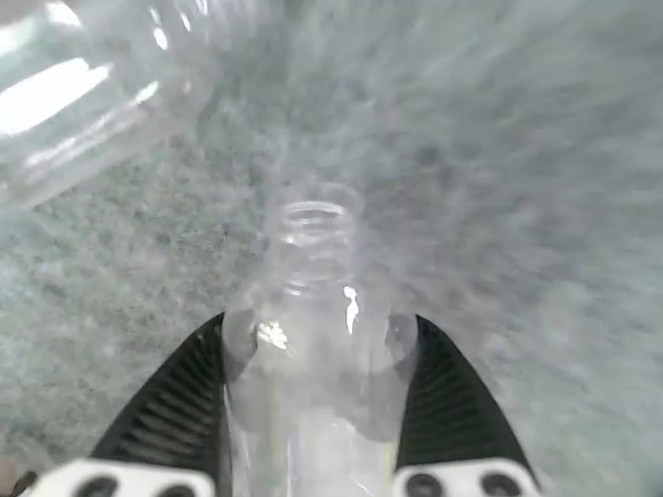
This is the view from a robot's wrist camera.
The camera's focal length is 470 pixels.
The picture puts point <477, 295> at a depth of 15 cm.
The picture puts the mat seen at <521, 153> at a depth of 13 cm.
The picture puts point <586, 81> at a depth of 12 cm.
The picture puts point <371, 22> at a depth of 12 cm.
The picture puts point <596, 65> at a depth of 12 cm.
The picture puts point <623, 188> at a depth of 13 cm.
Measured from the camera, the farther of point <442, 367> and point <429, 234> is point <429, 234>.
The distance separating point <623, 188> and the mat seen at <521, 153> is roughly 3 cm.
